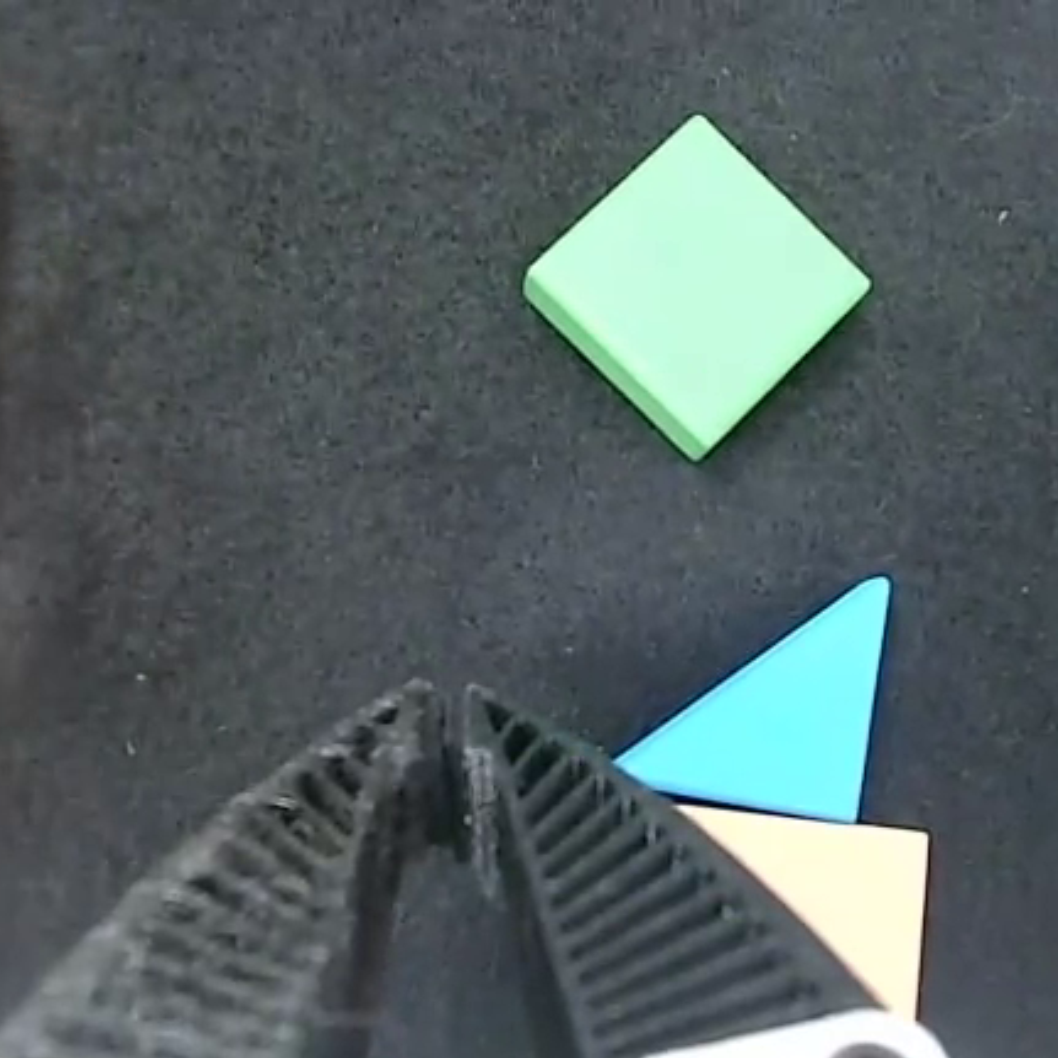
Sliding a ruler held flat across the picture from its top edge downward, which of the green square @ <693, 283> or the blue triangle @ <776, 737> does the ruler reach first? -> The green square
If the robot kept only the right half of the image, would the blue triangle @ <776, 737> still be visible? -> Yes
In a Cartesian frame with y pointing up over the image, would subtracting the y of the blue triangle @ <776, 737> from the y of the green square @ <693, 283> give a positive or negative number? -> Positive
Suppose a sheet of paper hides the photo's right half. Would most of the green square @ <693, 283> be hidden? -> Yes
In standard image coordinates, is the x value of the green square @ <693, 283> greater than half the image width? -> Yes
